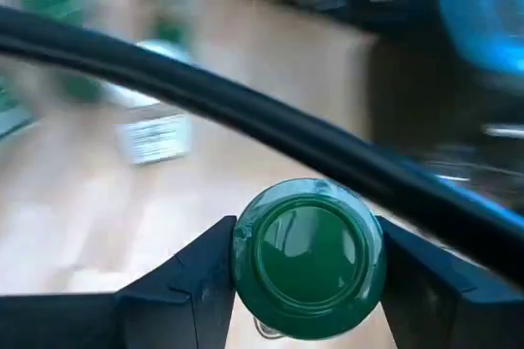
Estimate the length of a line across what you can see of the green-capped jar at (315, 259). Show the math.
True size: about 4.0 cm
Endpoints: (232, 259), (385, 259)
Size in pixels = 385 - 232 = 153 px
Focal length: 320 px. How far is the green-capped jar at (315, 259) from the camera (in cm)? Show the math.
Distance from the camera = focal length * true size / size in pixels = 320 * 4.0 / 153 = 8.4 cm
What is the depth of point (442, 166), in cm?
33.0
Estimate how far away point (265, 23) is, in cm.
43.2
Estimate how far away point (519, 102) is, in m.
0.249
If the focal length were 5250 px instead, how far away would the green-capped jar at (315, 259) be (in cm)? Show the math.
Distance from the camera = focal length * true size / size in pixels = 5250 * 4.0 / 153 = 137.3 cm
